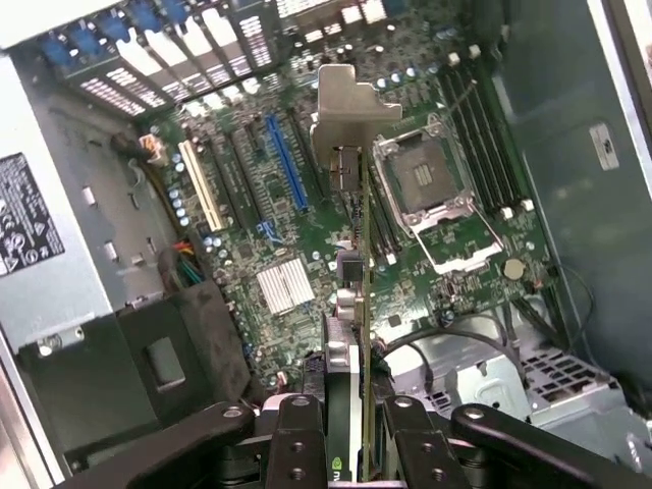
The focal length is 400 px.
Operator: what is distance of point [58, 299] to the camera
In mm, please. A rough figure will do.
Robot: Around 238 millimetres.
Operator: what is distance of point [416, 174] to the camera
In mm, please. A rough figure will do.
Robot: Around 377 millimetres.
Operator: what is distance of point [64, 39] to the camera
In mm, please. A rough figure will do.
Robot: Around 253 millimetres.
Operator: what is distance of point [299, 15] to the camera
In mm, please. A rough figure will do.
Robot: Around 338 millimetres.
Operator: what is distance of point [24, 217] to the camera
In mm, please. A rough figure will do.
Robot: Around 235 millimetres.
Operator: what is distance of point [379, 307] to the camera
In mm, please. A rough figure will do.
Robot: Around 386 millimetres.
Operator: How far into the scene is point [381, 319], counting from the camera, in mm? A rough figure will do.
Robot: Maybe 387 millimetres.
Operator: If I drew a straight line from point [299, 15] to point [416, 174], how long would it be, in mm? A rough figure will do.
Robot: approx 172 millimetres
